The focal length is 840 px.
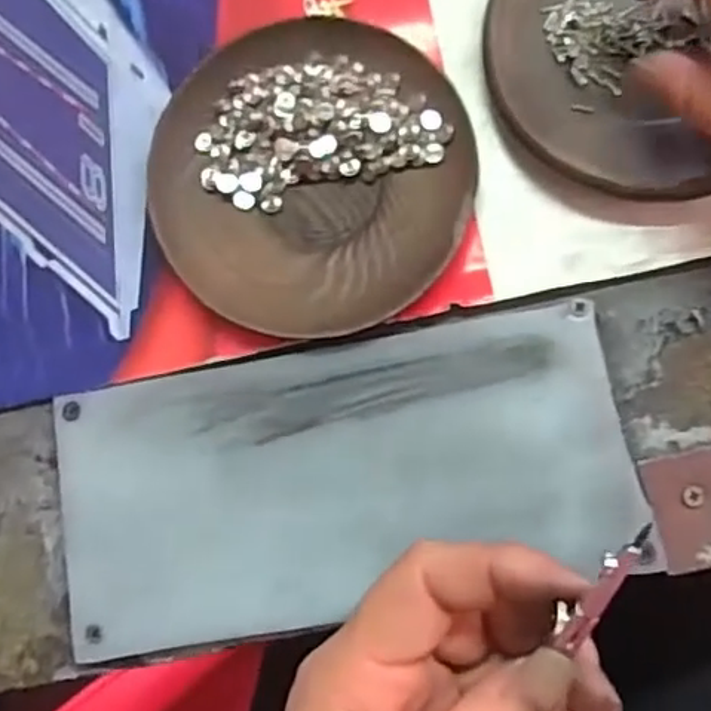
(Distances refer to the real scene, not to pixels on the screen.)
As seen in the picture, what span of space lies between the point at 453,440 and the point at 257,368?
75 millimetres

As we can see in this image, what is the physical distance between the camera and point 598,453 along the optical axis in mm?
277

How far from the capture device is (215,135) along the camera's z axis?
30.9cm

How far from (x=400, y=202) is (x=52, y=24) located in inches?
6.30

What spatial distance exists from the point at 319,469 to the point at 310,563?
32 mm

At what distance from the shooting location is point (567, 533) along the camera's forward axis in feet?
0.91

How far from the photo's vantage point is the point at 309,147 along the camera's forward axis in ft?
1.00

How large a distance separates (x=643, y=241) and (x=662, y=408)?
58 millimetres

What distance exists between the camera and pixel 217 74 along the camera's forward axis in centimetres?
31.1

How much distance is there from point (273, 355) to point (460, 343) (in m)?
0.07

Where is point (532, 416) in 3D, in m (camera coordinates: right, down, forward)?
(0.060, 0.020, 0.283)

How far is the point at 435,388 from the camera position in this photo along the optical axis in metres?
0.29

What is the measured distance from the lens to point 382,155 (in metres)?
0.30

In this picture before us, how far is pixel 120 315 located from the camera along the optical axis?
317 mm

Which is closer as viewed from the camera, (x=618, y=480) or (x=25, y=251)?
(x=618, y=480)

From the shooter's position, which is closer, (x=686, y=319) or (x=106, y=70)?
(x=686, y=319)

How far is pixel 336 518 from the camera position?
290 millimetres

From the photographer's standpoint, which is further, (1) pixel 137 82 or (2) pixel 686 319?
(1) pixel 137 82

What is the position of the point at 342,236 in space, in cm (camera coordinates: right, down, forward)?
(-0.5, -4.3, 30.5)

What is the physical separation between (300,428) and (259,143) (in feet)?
0.34

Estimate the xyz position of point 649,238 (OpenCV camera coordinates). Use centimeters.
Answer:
(10.2, -4.1, 28.9)
